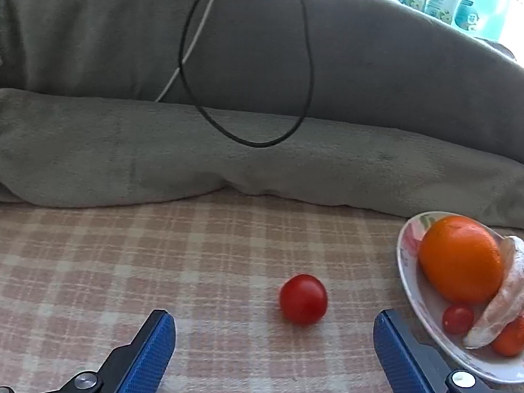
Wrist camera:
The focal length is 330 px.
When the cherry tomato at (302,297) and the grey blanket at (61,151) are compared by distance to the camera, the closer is the cherry tomato.
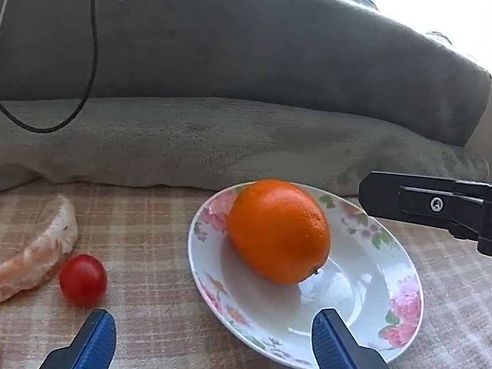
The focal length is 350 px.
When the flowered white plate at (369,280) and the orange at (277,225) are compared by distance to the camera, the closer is the orange.
